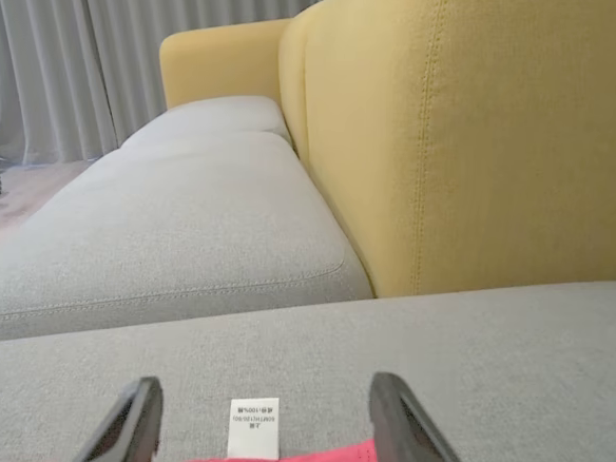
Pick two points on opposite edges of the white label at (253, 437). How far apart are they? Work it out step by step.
True span ≈ 3.3 cm
Edge pixels: (253, 399), (253, 459)
Span in pixels = 459 − 399 = 60 px
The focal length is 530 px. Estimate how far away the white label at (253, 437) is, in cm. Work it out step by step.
Distance = focal length × true span ÷ span in pixels = 530 × 3.3 ÷ 60 = 29.1 cm
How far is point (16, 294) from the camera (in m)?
0.63
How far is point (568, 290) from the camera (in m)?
0.45
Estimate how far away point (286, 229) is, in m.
0.70
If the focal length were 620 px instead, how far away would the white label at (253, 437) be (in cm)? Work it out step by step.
Distance = focal length × true span ÷ span in pixels = 620 × 3.3 ÷ 60 = 34.1 cm
